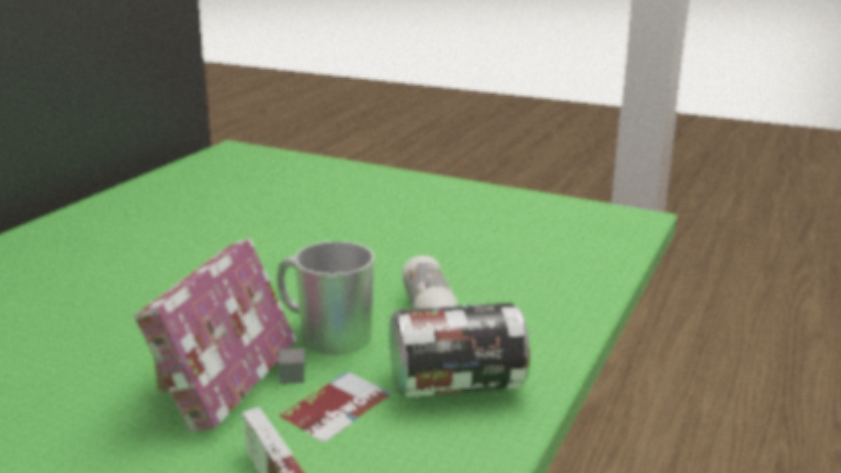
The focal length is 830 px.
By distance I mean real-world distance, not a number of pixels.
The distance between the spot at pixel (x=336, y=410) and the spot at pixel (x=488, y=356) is 13.5cm.
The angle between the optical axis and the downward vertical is 66°.
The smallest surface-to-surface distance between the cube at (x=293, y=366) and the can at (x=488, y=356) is 7.7cm.
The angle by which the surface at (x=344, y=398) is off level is 0°.
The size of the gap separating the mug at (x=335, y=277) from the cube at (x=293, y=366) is 2.9cm.
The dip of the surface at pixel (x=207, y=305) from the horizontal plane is 66°.
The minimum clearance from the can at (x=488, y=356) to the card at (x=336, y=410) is 0.6cm.
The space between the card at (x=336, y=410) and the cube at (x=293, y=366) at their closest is 1.6cm.
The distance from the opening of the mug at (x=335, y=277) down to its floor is 8.3cm.
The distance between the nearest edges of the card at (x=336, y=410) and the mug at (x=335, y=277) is 3.1cm.
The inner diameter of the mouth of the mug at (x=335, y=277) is 7.1cm.
